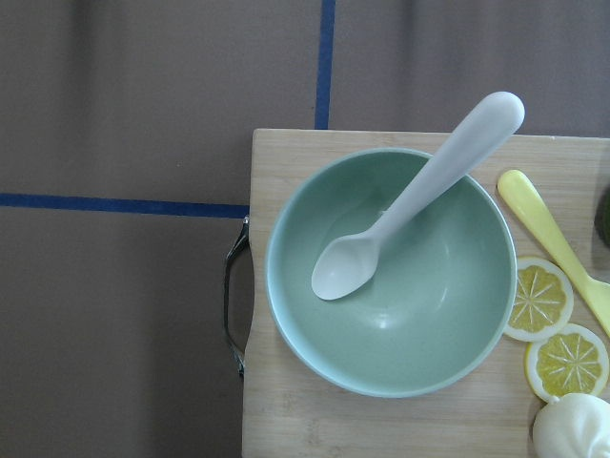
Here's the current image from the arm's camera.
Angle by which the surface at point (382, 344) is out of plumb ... 34 deg
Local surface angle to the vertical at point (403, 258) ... 81 deg
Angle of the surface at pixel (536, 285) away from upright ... 87 deg
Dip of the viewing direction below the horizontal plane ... 88 deg
